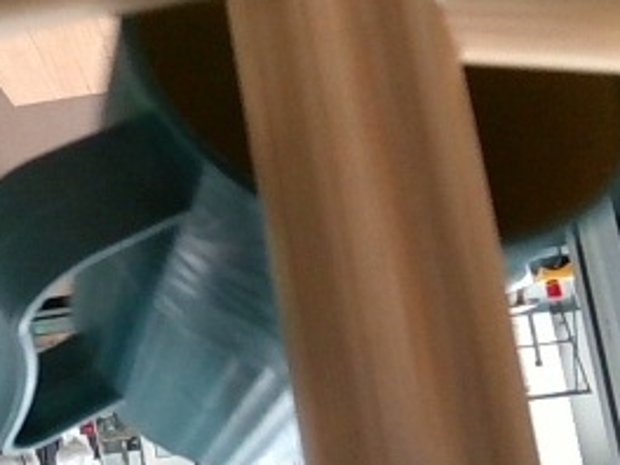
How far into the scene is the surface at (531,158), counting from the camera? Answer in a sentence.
The picture puts the surface at (531,158) at a depth of 13.1 cm.

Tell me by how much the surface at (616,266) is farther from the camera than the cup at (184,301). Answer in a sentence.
The extra depth of the surface at (616,266) over the cup at (184,301) is 40.9 cm.

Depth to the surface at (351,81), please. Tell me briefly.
The surface at (351,81) sits 9.6 cm from the camera.

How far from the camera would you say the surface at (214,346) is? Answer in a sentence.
Looking through the camera, the surface at (214,346) is about 13.2 cm away.

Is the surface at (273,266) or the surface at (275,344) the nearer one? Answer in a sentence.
Between the surface at (275,344) and the surface at (273,266), the nearer to the camera turns out to be the surface at (273,266).

